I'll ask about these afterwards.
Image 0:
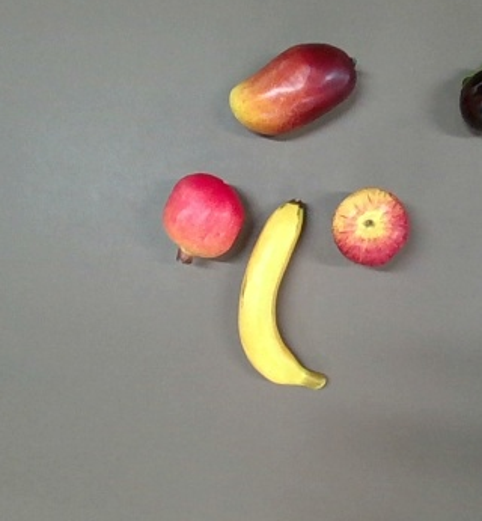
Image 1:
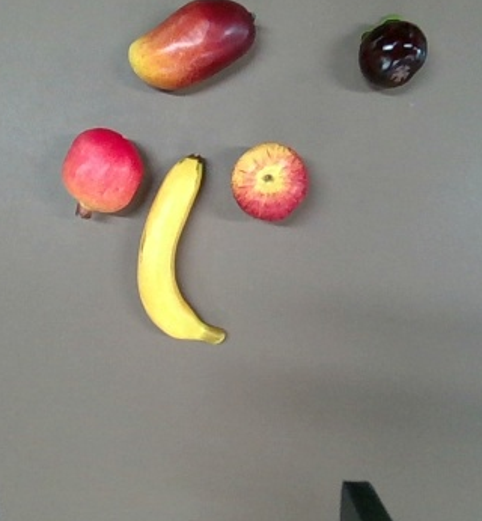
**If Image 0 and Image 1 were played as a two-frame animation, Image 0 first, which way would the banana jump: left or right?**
Left.

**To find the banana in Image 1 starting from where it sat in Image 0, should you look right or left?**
Left.

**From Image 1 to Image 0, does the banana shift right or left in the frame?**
Right.

